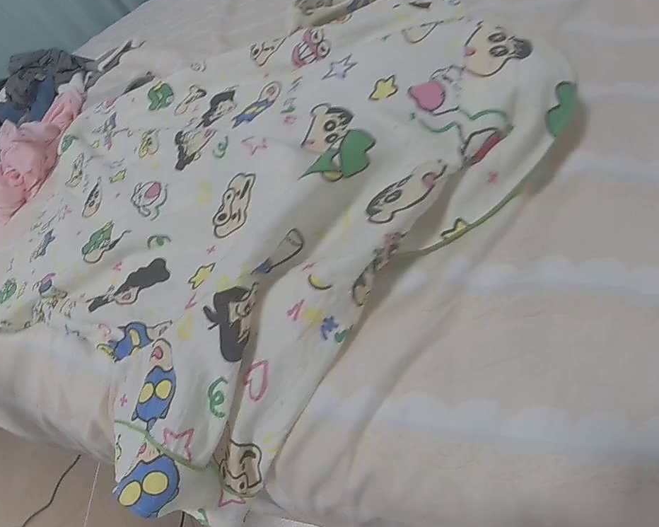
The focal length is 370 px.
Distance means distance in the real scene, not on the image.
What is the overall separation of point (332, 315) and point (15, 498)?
1188 millimetres

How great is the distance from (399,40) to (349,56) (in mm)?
43

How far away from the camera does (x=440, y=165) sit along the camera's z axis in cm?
20.8

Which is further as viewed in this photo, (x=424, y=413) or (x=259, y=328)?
(x=259, y=328)

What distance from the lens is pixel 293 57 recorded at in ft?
1.238

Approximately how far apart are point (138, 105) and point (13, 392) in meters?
0.413

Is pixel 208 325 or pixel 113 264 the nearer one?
pixel 208 325

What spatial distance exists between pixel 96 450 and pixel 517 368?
1.068 feet

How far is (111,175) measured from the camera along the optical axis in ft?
1.266

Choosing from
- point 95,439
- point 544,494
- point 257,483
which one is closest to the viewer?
point 544,494

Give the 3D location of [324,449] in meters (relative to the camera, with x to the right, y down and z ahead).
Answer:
(0.001, 0.098, 0.181)

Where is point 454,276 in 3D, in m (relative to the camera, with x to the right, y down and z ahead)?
(0.066, 0.005, 0.198)

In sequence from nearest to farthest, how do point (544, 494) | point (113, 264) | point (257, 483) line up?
point (544, 494), point (257, 483), point (113, 264)

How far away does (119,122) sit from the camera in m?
0.481

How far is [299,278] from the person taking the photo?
202 mm

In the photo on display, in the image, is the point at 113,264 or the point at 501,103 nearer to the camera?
the point at 501,103

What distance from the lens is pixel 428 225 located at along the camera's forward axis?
0.214 metres

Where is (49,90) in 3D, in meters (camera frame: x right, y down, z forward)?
(-0.650, -0.482, 0.739)

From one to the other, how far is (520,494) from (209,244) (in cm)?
24.9

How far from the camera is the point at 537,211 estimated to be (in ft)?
0.673

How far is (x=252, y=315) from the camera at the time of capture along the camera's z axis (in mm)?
204

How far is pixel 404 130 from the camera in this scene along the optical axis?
237mm

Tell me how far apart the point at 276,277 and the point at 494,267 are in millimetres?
118
